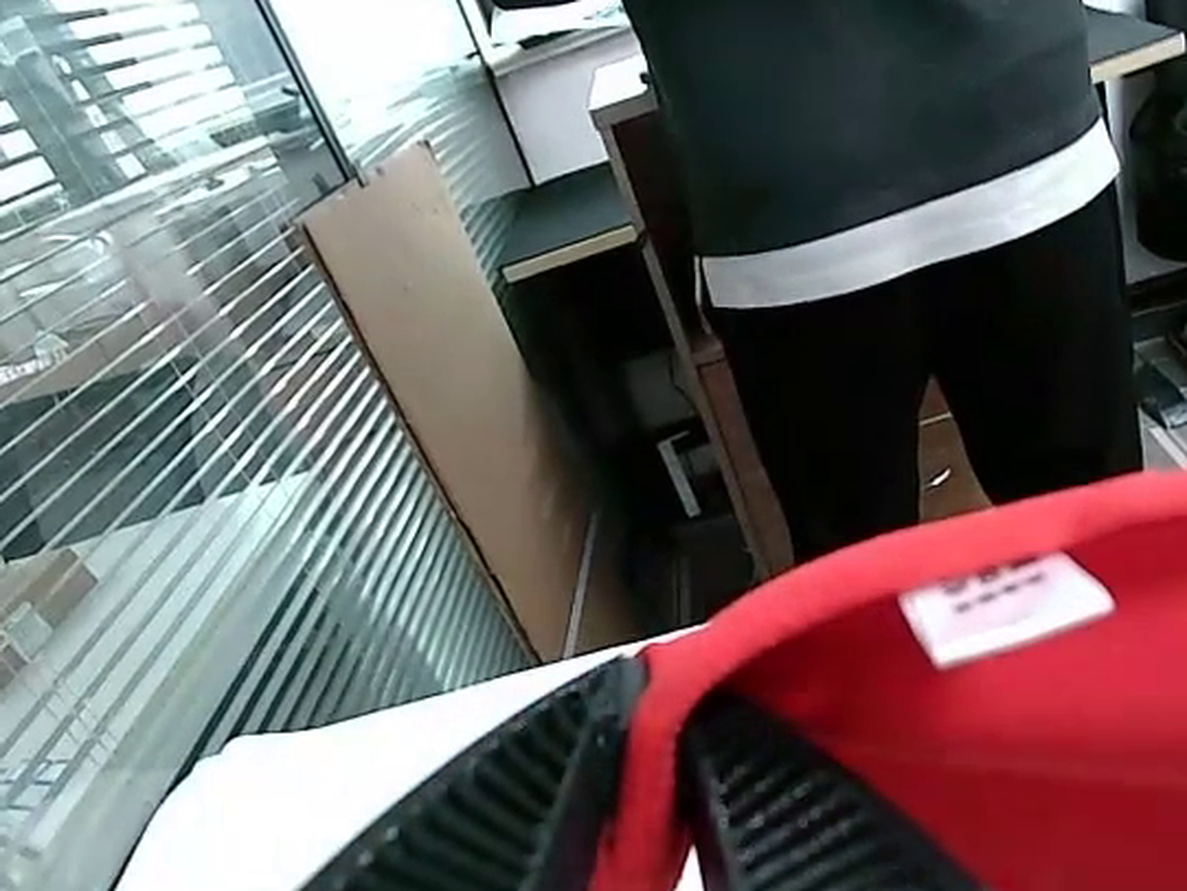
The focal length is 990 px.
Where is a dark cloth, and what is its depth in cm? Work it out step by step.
Position in the image: (1021, 323)
Edge pixels: (758, 441), (1129, 327)
Apparent size = sqrt((1129 - 758)^2 + (441 - 327)^2) = 388 px
Real size: about 33.9 cm
Distance from the camera = focal length * real size / apparent size = 990 * 33.9 / 388 = 86.5 cm
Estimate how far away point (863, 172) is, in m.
0.733
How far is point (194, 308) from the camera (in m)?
1.006
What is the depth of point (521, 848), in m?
0.093
